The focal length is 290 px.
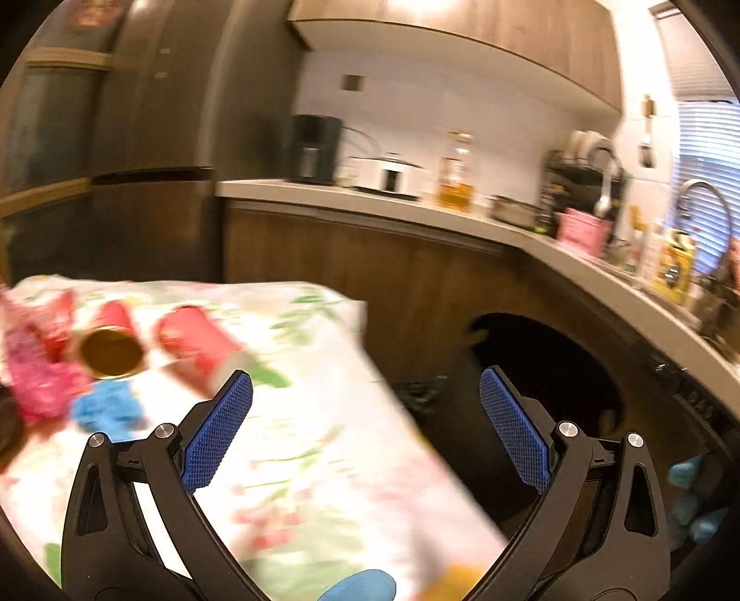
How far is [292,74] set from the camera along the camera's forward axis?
38.82 inches

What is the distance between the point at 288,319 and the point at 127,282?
0.335 m

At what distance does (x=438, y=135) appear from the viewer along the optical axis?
1.165 metres

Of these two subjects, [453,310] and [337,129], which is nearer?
[453,310]

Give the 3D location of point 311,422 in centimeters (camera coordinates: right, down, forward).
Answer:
(-5.0, 11.6, 23.3)

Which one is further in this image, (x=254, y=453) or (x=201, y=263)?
(x=201, y=263)

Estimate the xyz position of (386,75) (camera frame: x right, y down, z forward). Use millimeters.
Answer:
(96, -1072, 1068)

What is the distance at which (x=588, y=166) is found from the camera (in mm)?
791

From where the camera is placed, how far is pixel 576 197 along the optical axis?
1.049 meters

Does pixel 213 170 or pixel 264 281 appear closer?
pixel 213 170

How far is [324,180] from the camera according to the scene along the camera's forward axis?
1.079 meters

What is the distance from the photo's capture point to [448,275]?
850 millimetres

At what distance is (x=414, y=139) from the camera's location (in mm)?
1181

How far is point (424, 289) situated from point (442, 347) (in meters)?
0.231

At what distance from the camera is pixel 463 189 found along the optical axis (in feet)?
3.435

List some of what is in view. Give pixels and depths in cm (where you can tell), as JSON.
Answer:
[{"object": "floral tablecloth", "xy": [296, 444], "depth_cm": 20.4}, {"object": "black trash bin", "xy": [546, 370], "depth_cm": 34.2}, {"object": "pink wrapper", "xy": [33, 375]}, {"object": "blue glove", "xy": [109, 409]}]

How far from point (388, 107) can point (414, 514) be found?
144.2 cm

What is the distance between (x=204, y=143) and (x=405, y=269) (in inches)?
28.69
